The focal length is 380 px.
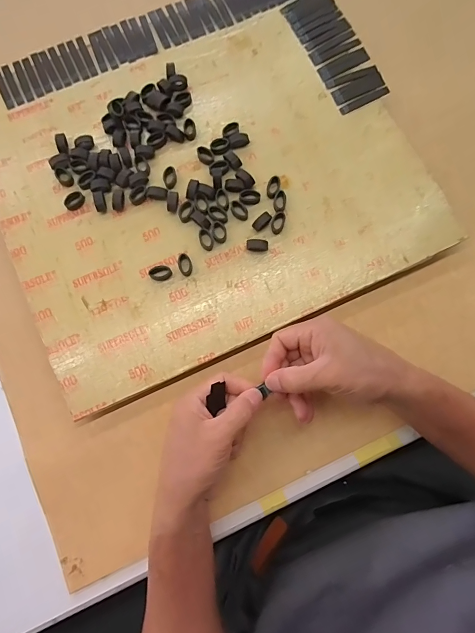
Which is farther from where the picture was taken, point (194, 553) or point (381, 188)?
point (381, 188)

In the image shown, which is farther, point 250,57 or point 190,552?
point 250,57

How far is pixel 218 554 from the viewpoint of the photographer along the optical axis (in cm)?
51.2

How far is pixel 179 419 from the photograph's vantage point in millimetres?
322

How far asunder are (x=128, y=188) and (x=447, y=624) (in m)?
0.431

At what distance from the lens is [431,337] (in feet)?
1.287

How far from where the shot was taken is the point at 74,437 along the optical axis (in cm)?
38.1

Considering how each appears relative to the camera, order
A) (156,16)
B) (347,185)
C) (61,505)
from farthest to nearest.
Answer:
(156,16) → (347,185) → (61,505)

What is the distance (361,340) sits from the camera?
1.043 feet

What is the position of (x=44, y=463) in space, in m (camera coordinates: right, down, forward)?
(-0.190, 0.144, 0.371)

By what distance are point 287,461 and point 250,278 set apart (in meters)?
0.188

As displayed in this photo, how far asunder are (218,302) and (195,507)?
18.7cm

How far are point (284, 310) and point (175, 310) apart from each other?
0.362 feet

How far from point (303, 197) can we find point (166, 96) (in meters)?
0.191

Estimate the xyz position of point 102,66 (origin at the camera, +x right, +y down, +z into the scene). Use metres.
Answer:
(-0.158, -0.293, 0.443)

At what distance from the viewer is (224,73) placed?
43.9cm

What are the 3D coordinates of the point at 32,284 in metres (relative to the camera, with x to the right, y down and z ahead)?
(-0.209, -0.032, 0.385)

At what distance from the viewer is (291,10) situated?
0.454 metres

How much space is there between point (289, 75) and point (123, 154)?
21.4 centimetres

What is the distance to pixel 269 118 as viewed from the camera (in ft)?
1.400

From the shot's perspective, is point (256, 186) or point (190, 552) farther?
point (256, 186)

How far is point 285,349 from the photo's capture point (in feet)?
1.122

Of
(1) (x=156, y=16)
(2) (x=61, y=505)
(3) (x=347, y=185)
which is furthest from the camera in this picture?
(1) (x=156, y=16)
